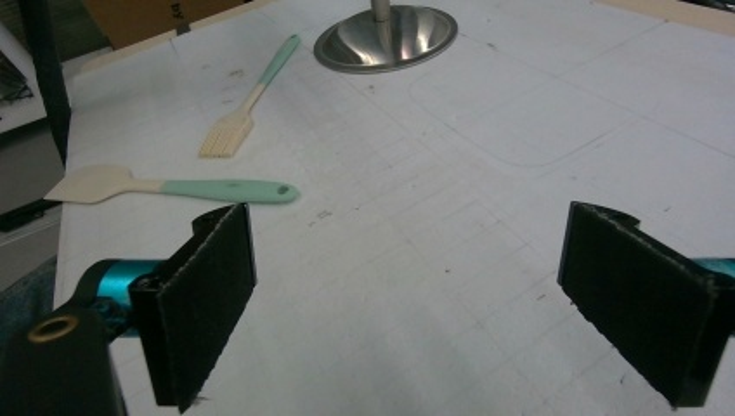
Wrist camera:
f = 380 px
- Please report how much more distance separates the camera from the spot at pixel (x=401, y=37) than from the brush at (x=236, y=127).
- 0.05 m
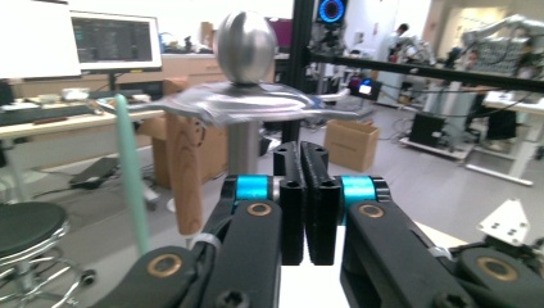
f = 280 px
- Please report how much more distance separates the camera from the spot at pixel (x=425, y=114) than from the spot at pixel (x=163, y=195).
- 1.01 m
